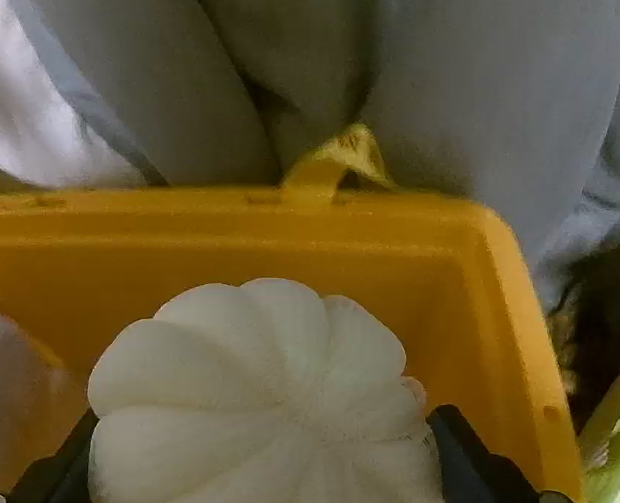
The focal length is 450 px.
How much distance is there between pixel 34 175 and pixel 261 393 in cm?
24.0

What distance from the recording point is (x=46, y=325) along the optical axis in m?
0.231

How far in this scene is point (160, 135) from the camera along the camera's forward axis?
0.206 m

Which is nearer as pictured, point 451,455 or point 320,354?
point 451,455

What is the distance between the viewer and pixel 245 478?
89 millimetres

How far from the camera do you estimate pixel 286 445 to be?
0.317ft

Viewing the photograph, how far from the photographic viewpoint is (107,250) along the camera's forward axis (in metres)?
0.187

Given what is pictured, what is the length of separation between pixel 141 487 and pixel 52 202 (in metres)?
0.150

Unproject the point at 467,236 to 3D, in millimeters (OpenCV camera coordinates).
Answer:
(65, -7, 179)

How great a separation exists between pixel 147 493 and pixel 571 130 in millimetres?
189

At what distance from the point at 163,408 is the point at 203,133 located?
0.143m

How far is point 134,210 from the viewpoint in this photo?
0.592ft

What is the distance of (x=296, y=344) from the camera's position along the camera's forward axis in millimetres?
114

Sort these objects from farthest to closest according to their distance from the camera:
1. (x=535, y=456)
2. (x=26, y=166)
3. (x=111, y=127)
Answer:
(x=111, y=127)
(x=26, y=166)
(x=535, y=456)

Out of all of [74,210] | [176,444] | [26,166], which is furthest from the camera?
[26,166]

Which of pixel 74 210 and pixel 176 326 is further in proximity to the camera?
pixel 74 210

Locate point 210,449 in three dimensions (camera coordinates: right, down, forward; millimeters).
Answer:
(-21, 43, 91)

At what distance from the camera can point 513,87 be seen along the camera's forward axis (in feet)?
0.464

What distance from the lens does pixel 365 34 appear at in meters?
0.174

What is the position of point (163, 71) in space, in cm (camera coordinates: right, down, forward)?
(-6.0, -7.7, 17.4)

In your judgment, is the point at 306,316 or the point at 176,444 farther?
the point at 306,316

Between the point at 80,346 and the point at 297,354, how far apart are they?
18.9cm

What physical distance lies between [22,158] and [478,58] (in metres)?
0.262
